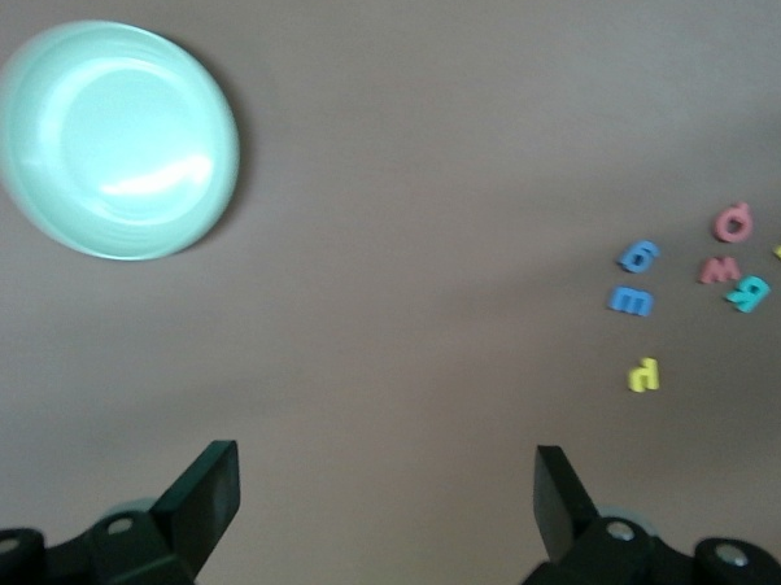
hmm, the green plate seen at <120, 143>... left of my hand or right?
left
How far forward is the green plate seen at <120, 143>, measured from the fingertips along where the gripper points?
30 centimetres
